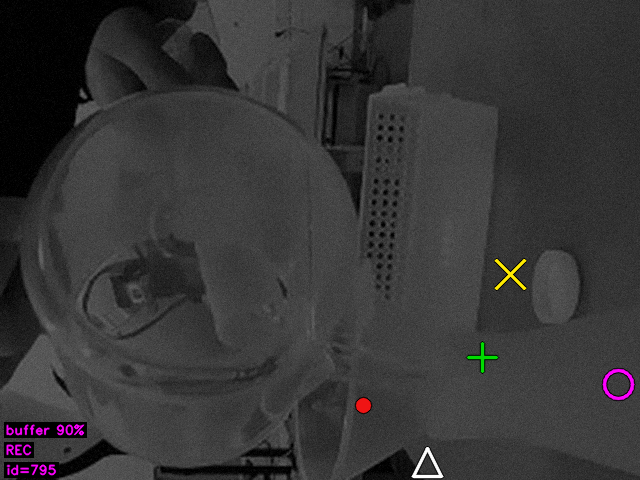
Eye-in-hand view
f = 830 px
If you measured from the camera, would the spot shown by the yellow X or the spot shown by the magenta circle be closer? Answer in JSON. {"value": "spot shown by the magenta circle"}
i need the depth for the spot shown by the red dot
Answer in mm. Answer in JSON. {"value_mm": 294}
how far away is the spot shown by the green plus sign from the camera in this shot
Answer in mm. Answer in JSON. {"value_mm": 332}
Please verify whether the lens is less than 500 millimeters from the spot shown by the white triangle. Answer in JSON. {"value": false}
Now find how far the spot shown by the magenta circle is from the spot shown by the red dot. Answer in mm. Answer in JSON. {"value_mm": 118}
